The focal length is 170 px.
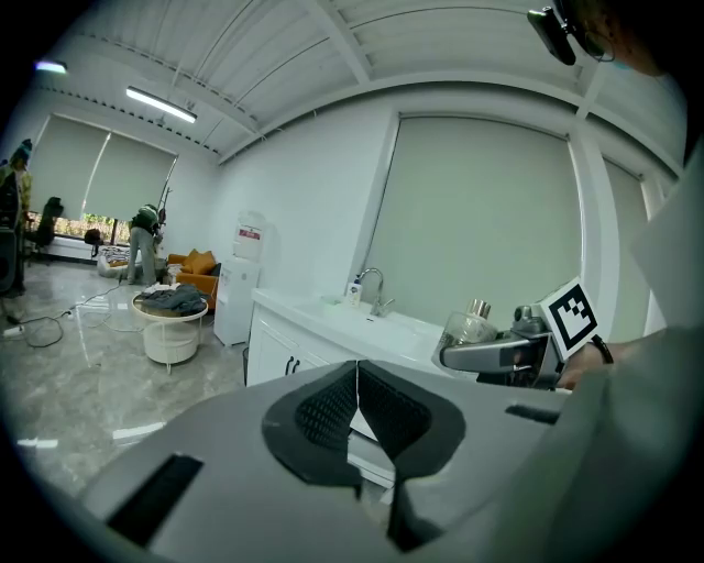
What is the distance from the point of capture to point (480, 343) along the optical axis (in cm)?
15.5

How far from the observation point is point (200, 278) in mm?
1520

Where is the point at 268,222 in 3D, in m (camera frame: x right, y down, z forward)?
(-0.890, -0.615, 1.594)

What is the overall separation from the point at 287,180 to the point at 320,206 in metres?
0.664

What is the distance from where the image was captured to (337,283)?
3.765 feet

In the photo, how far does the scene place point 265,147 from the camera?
1936 millimetres

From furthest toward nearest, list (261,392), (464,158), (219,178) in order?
(219,178) > (464,158) > (261,392)

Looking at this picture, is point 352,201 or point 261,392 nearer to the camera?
point 261,392

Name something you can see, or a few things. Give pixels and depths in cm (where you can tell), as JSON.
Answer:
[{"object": "round white table", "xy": [171, 320]}, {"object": "bottle", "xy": [472, 327], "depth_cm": 17.3}, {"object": "water dispenser", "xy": [237, 287]}]

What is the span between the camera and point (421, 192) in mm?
1088

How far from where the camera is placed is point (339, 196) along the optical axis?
120.8 cm

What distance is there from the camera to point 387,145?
1126mm

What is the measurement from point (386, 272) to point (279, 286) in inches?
36.87

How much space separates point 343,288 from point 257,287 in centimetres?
101.9

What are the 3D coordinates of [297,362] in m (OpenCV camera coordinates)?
(-0.234, 0.344, 0.639)

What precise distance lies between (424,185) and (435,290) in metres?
0.781

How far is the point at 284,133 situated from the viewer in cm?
175.5

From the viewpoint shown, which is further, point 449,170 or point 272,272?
point 272,272
